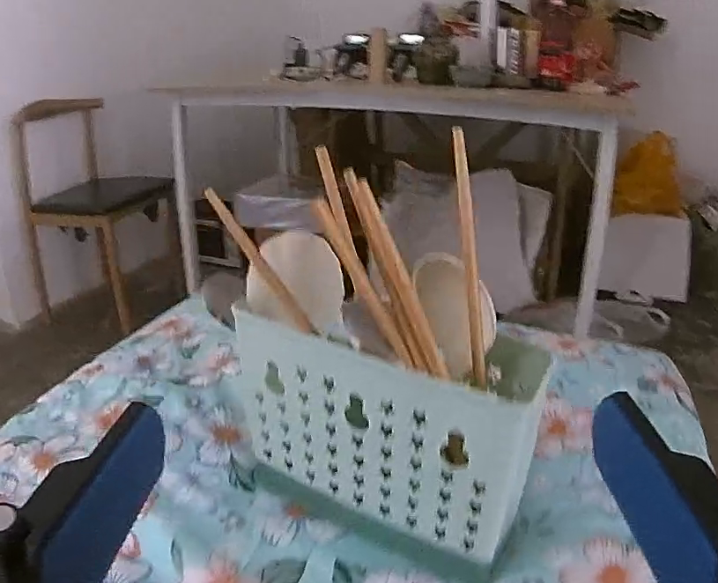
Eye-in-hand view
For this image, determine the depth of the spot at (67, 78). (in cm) The camera is 156 centimeters from the spot at (67, 78).
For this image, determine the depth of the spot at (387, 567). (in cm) The camera is 30 centimeters from the spot at (387, 567).
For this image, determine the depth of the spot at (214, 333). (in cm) The camera is 53 centimeters from the spot at (214, 333).
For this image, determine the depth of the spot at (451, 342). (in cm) The camera is 29 centimeters from the spot at (451, 342).
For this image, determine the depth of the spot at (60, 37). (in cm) The camera is 149 centimeters from the spot at (60, 37).
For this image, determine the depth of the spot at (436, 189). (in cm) The camera is 165 centimeters from the spot at (436, 189).
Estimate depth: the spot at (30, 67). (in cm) Close to 142 centimeters.
